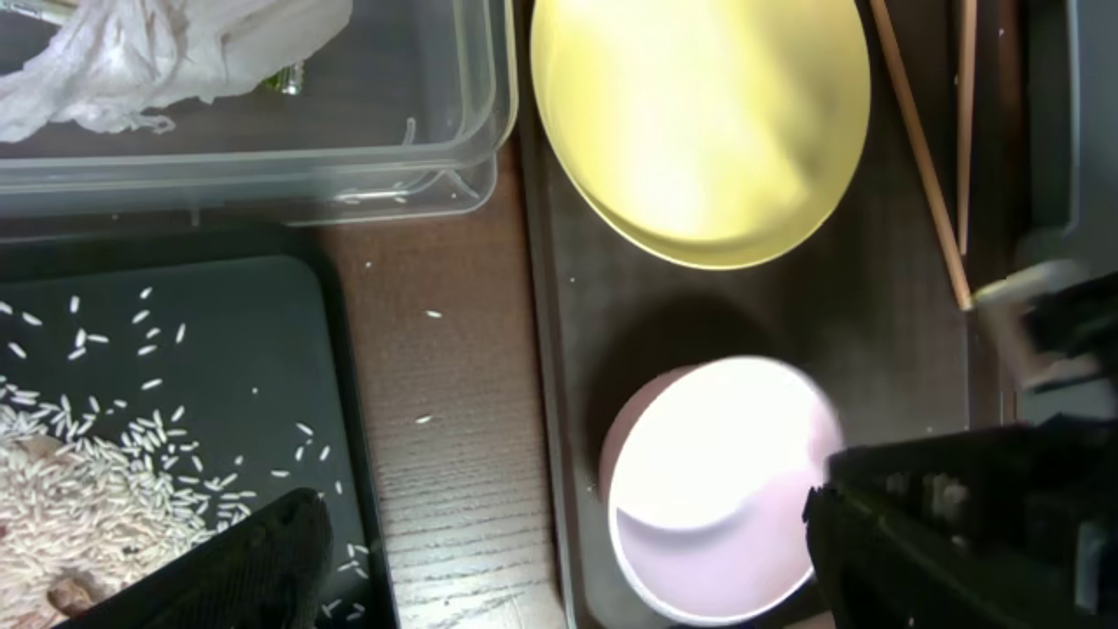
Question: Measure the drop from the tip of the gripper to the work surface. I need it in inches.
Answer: 6.7 inches

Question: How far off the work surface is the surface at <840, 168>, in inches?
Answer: 0.7 inches

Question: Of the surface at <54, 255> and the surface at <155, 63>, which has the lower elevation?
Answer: The surface at <54, 255>

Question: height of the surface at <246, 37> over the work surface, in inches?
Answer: 1.6 inches

